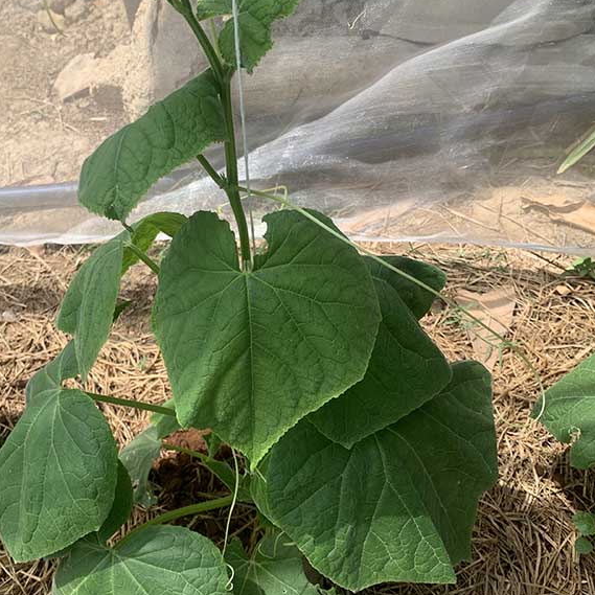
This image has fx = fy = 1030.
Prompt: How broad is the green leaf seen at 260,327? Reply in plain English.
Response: The green leaf seen at 260,327 is roughly 0.149 m across.

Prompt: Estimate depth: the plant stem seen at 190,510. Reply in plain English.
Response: Relative to the camera, the plant stem seen at 190,510 sits at a depth of 0.827 m.

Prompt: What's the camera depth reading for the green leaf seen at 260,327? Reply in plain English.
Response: Measured from the camera, the green leaf seen at 260,327 is 0.633 m away.

